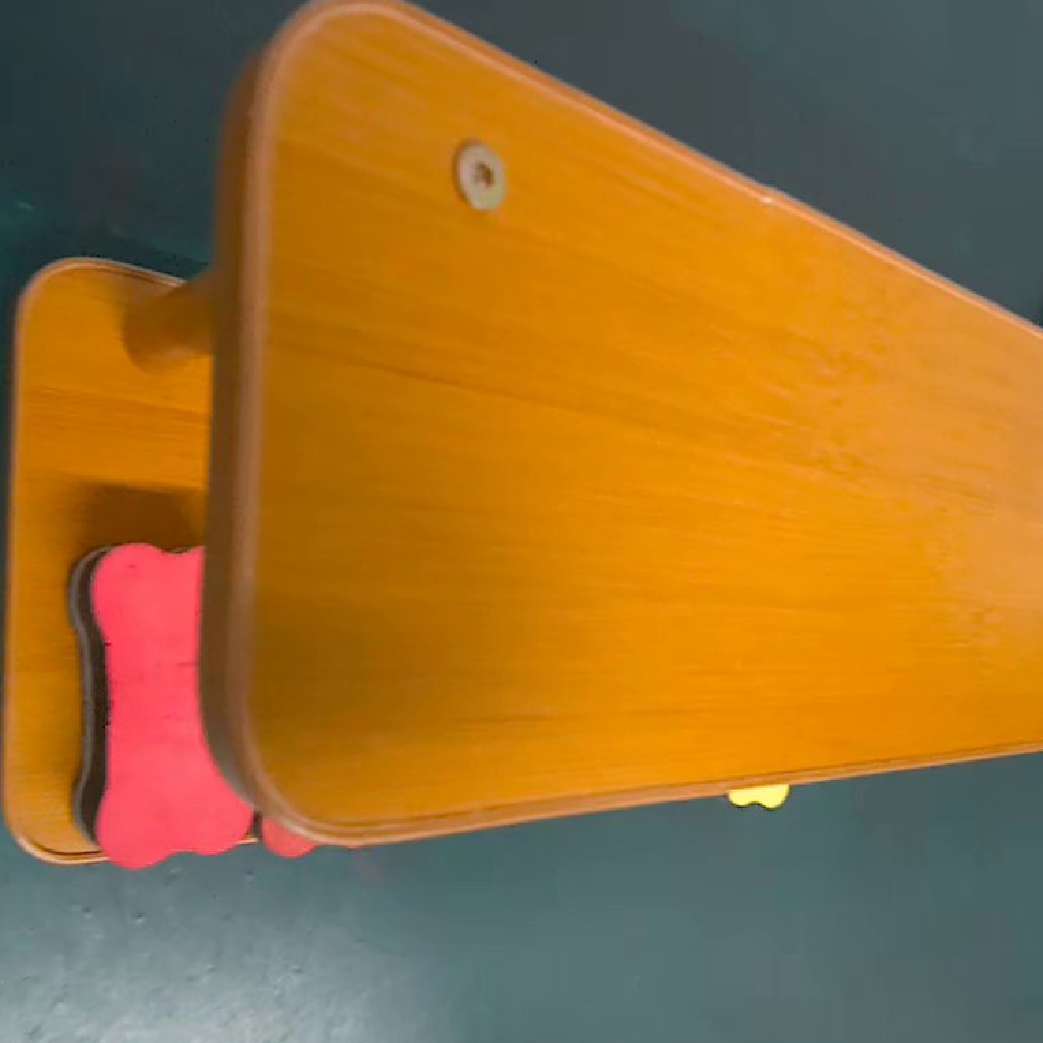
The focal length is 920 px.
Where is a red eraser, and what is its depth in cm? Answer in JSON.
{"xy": [154, 696], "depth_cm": 21.3}
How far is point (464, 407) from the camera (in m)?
0.121
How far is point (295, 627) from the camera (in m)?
0.109
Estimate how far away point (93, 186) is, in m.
0.221
